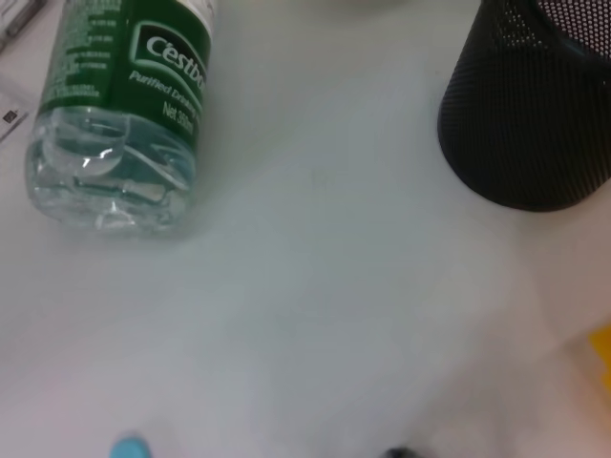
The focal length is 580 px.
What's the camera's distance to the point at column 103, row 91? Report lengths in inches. 7.9 in
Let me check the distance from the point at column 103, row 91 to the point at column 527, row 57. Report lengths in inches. 5.5 in
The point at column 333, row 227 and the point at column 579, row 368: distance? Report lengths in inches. 4.4 in
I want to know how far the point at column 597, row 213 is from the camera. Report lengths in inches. 9.8 in
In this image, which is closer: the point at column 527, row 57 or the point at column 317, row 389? the point at column 527, row 57
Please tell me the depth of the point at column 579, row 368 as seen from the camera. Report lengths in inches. 9.0 in
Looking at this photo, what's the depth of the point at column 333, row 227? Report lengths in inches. 9.7 in
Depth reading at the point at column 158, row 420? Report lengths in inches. 8.7 in
